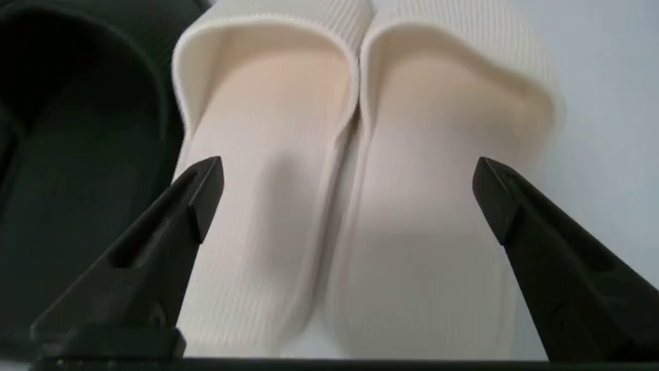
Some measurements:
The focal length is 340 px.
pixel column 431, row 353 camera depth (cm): 15
